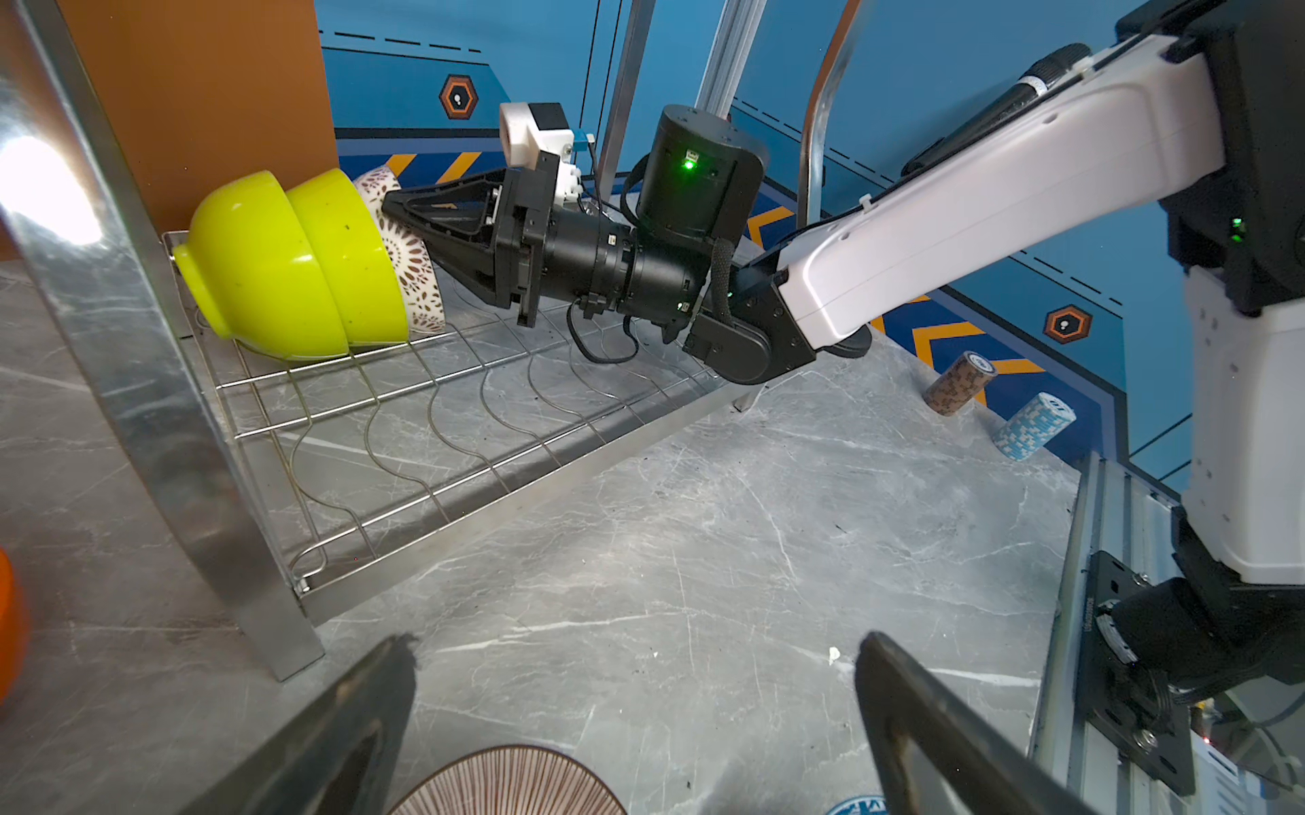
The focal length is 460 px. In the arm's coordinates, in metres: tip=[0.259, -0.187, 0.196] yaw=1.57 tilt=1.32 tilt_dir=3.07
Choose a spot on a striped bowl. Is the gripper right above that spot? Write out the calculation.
Striped bowl: at (508, 784)
Spot straight below the gripper: (548, 792)
Gap right in the image: about -0.016 m
Gap up in the image: about 0.002 m
Image right, in the arm's axes = (cos(yaw), sin(yaw)) = (cos(1.57), sin(1.57)) = (0.001, 1.000)
Image up, in the arm's axes = (-sin(yaw), cos(yaw)) = (-1.000, 0.001)
Move = gap right * image right + gap up * image up = -0.016 * (0.001, 1.000) + 0.002 * (-1.000, 0.001) = (-0.002, -0.016) m
Target = tip + move = (0.259, -0.187) + (-0.002, -0.016) = (0.257, -0.203) m
Distance to move = sqrt((-0.002)^2 + (-0.016)^2) = 0.016 m
Lined up (within 0.02 m)? 0.016 < 0.02, so yes
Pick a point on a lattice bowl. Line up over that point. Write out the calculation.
Lattice bowl: at (413, 275)
Spot straight below the gripper: (548, 792)
Gap right in the image: about -0.129 m
Gap up in the image: about 0.233 m
Image right, in the arm's axes = (cos(yaw), sin(yaw)) = (cos(1.57), sin(1.57)) = (0.001, 1.000)
Image up, in the arm's axes = (-sin(yaw), cos(yaw)) = (-1.000, 0.001)
Move = gap right * image right + gap up * image up = -0.129 * (0.001, 1.000) + 0.233 * (-1.000, 0.001) = (-0.233, -0.129) m
Target = tip + move = (0.259, -0.187) + (-0.233, -0.129) = (0.026, -0.316) m
Distance to move = sqrt((-0.233)^2 + (-0.129)^2) = 0.266 m
Lined up before moving (within 0.02 m)? 0.266 >= 0.02, so no
